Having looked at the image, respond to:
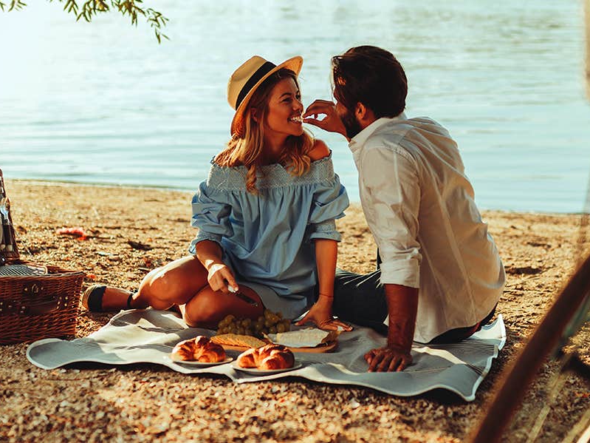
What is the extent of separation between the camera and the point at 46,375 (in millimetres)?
3368

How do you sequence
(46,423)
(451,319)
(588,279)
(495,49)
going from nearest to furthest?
(588,279) → (46,423) → (451,319) → (495,49)

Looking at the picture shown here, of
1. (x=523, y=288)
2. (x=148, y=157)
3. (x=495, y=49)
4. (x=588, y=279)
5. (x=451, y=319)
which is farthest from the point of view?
(x=495, y=49)

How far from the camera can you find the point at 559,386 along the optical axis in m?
3.21

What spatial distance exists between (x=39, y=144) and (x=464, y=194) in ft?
38.4

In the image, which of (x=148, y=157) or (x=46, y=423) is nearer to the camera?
(x=46, y=423)

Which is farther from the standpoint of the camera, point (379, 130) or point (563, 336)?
point (379, 130)

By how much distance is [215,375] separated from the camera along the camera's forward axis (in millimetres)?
3355

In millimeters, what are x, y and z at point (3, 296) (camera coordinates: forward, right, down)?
(3643, -1247, 319)

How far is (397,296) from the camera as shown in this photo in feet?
10.4

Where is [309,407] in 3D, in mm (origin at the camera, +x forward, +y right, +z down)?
(3031, 53, 659)

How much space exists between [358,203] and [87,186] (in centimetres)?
333

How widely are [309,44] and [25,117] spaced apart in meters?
15.5

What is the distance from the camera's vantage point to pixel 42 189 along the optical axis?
937 centimetres

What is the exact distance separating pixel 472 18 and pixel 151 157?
31.7m

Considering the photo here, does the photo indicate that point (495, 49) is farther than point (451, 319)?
Yes

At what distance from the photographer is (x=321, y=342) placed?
365 centimetres

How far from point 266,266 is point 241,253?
134 mm

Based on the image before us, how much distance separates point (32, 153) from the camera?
13.2 meters

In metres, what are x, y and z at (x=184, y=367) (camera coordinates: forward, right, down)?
(3.40, -0.44, 0.58)

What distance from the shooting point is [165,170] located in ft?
39.2

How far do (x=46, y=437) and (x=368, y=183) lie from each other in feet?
4.86

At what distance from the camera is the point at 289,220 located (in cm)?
406
